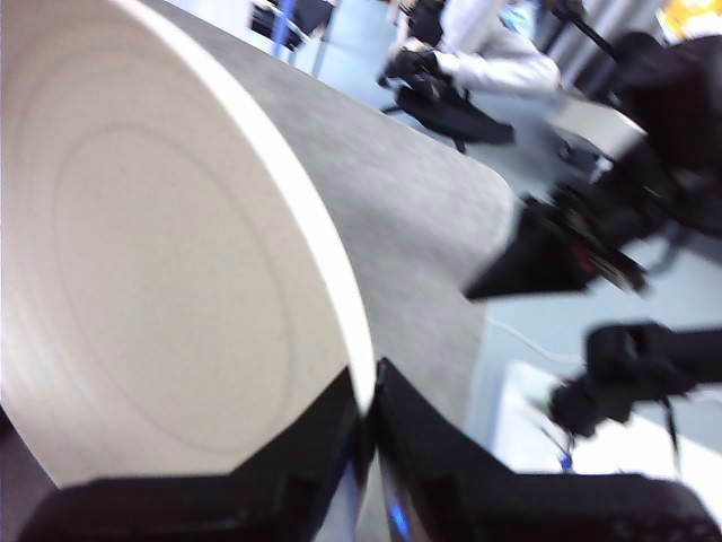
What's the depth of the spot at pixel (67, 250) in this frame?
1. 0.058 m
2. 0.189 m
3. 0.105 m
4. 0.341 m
2
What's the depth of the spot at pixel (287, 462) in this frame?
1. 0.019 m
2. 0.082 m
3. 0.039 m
2
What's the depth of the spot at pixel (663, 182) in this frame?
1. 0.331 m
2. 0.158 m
1
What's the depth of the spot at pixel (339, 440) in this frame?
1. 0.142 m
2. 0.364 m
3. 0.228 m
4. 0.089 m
4
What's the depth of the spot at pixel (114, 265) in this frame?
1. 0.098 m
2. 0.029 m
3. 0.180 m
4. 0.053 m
3
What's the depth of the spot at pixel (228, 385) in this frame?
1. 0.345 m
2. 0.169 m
2
